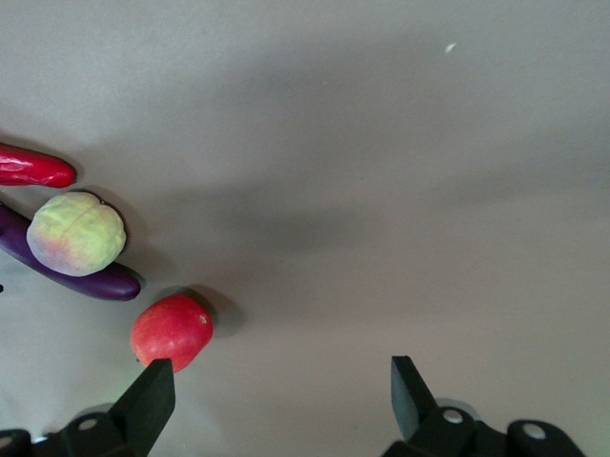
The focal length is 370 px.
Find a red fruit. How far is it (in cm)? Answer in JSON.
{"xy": [172, 329], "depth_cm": 34.9}
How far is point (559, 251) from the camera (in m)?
0.26
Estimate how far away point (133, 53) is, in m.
0.27
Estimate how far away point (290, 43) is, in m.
0.24
